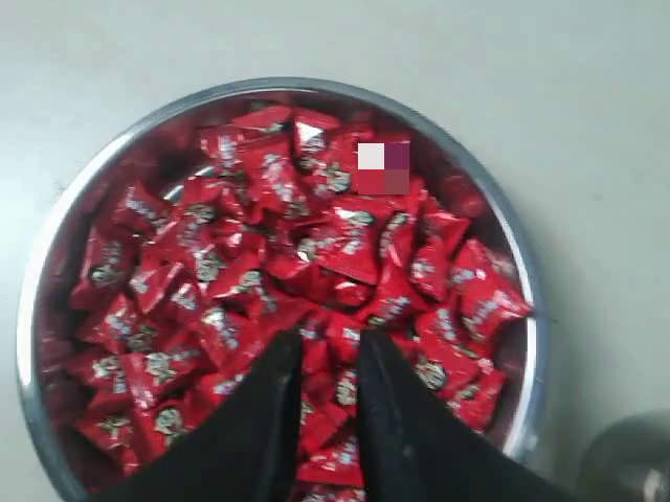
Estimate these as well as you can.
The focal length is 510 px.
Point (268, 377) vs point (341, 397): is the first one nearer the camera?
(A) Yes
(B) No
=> A
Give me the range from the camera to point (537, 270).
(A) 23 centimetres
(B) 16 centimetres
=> A
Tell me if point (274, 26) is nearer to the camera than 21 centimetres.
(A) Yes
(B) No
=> B
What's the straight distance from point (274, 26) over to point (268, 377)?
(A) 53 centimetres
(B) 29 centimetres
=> B
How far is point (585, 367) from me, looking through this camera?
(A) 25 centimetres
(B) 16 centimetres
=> A
